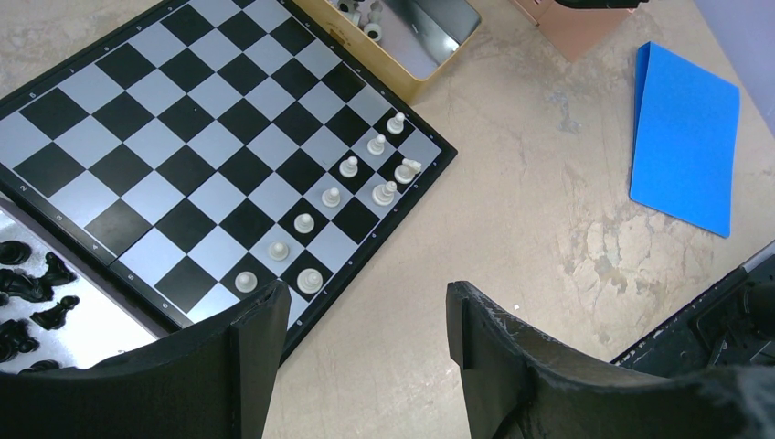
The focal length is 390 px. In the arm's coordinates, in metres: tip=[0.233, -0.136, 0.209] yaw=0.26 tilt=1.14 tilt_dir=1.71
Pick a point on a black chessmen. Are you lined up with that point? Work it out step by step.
Black chessmen: at (49, 319)
Spot straight below the gripper: (320, 317)
Gap right in the picture ~ -0.184 m
Gap up in the picture ~ -0.006 m
Picture right, in the arm's axes = (cos(yaw), sin(yaw)) = (cos(0.26), sin(0.26)) = (0.966, 0.257)
Picture up, in the arm's axes = (-sin(yaw), cos(yaw)) = (-0.257, 0.966)
Move = gap right * picture right + gap up * picture up = -0.184 * (0.966, 0.257) + (-0.006) * (-0.257, 0.966) = (-0.176, -0.053) m
Goal = tip + move = (0.233, -0.136) + (-0.176, -0.053) = (0.057, -0.189) m
Length of the move = sqrt((-0.176)**2 + (-0.053)**2) = 0.184 m
Lined up (within 0.02 m)? 0.184 >= 0.02, so no
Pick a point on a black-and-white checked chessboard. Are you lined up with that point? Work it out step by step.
Black-and-white checked chessboard: at (178, 139)
Spot straight below the gripper: (320, 317)
Gap right in the picture ~ -0.122 m
Gap up in the picture ~ 0.135 m
Picture right, in the arm's axes = (cos(yaw), sin(yaw)) = (cos(0.26), sin(0.26)) = (0.966, 0.257)
Picture up, in the arm's axes = (-sin(yaw), cos(yaw)) = (-0.257, 0.966)
Move = gap right * picture right + gap up * picture up = -0.122 * (0.966, 0.257) + 0.135 * (-0.257, 0.966) = (-0.153, 0.099) m
Goal = tip + move = (0.233, -0.136) + (-0.153, 0.099) = (0.080, -0.037) m
Length of the move = sqrt((-0.153)**2 + 0.099**2) = 0.182 m
Lined up (within 0.02 m)? 0.182 >= 0.02, so no
